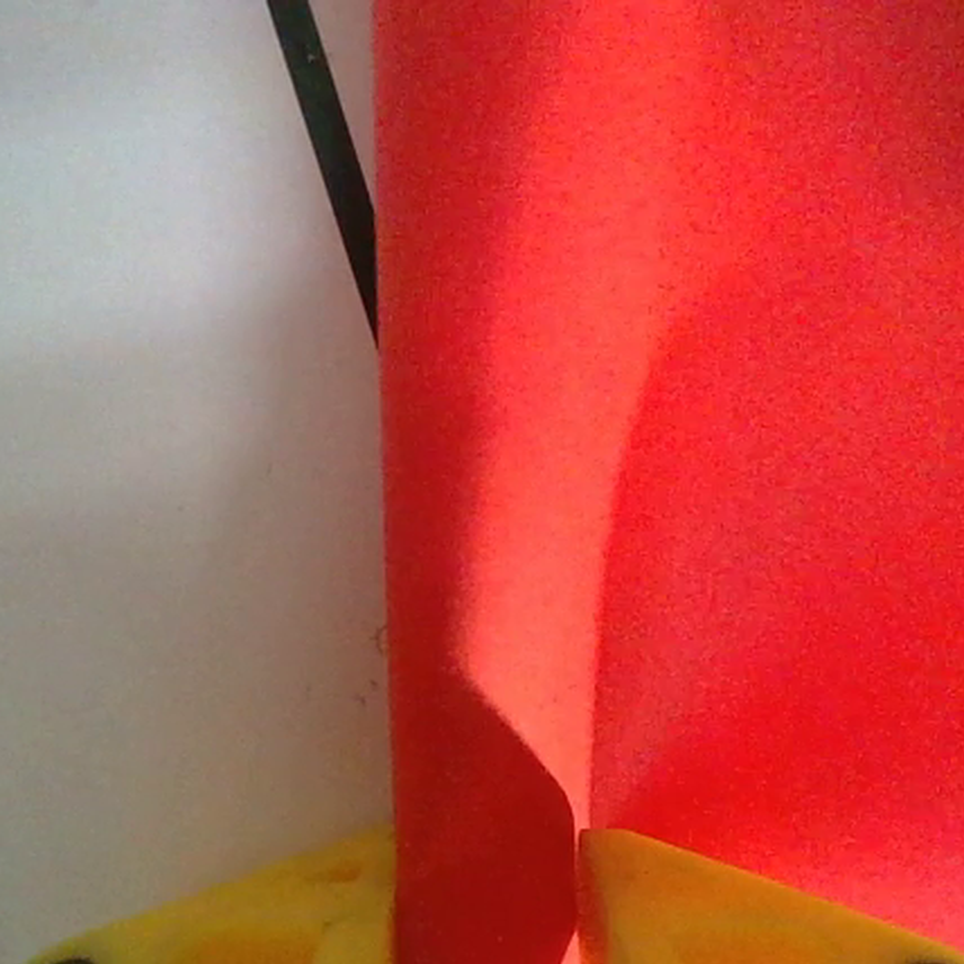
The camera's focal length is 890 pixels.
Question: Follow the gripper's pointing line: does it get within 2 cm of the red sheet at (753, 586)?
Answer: no

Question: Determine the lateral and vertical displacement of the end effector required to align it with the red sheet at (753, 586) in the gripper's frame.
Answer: right by 0.029 m, up by 0.024 m

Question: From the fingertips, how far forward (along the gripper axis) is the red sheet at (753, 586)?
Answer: 0.019 m

